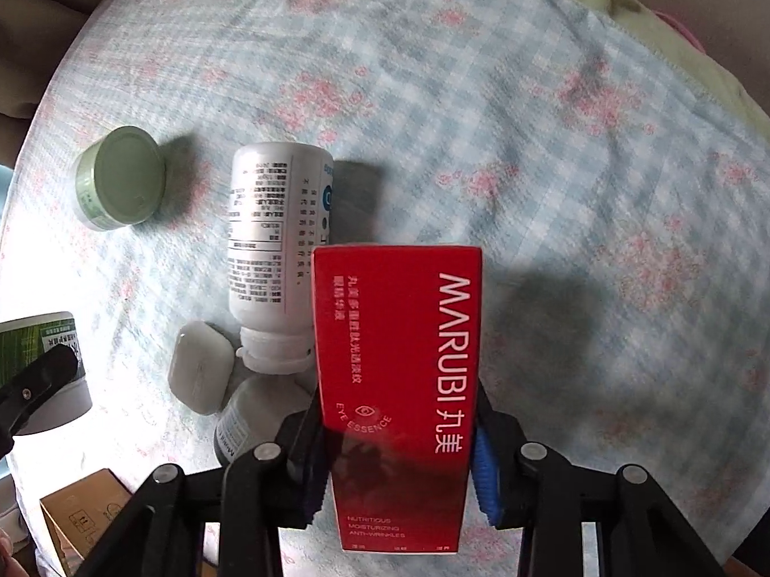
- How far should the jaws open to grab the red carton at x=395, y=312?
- 4.0 cm
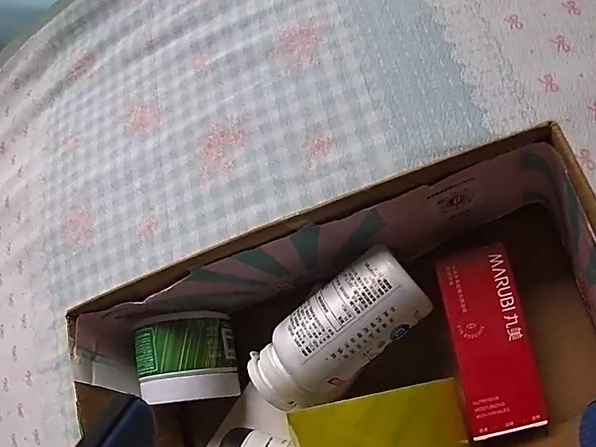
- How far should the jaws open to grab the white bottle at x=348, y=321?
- 4.7 cm
